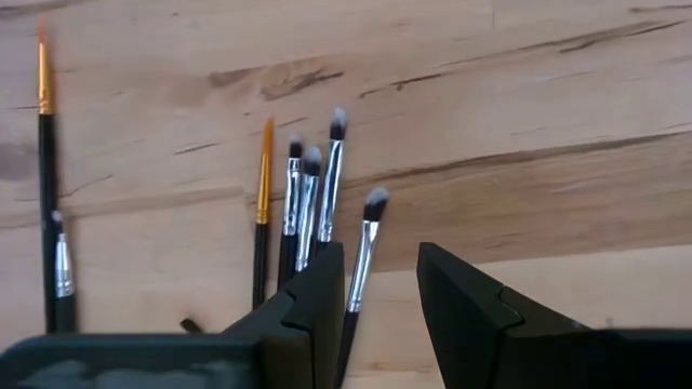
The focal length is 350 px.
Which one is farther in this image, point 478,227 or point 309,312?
point 478,227

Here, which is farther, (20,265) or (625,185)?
(20,265)

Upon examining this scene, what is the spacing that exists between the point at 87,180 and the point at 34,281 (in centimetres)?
6.0

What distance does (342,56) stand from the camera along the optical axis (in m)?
0.12

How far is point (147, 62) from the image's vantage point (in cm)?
13.2

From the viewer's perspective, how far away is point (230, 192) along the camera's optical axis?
14.2 cm

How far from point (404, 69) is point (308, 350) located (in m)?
0.10

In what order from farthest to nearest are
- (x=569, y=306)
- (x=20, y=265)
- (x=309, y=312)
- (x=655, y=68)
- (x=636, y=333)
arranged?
1. (x=20, y=265)
2. (x=569, y=306)
3. (x=655, y=68)
4. (x=309, y=312)
5. (x=636, y=333)

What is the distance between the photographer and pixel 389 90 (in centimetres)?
12.6

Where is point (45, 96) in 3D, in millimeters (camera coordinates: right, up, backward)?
(-122, 39, -138)

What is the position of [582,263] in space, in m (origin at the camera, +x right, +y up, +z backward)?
(0.089, -0.027, -0.134)

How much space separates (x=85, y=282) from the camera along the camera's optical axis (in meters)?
0.16

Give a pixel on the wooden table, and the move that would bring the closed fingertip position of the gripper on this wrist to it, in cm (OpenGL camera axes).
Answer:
(562, 97), offset (6.3, 5.2, -1.2)

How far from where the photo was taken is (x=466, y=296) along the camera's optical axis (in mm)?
69

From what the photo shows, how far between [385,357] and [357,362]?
0.01 meters

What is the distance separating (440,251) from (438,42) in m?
0.07

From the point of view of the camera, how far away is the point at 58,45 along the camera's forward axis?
133mm

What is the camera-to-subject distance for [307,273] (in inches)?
3.13
